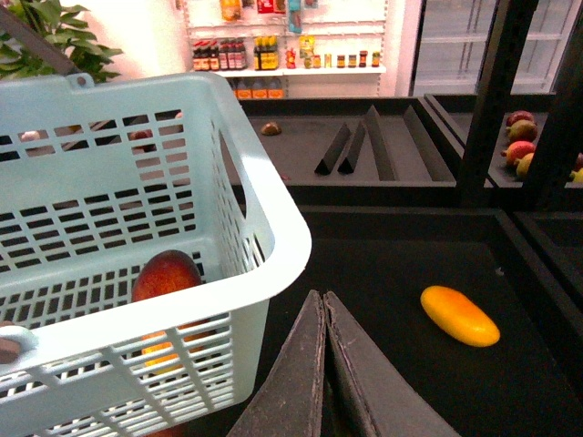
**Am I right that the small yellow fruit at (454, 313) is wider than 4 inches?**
no

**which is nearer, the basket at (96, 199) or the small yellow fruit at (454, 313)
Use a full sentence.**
Depth-wise, of the basket at (96, 199) and the small yellow fruit at (454, 313), the nearer is the basket.

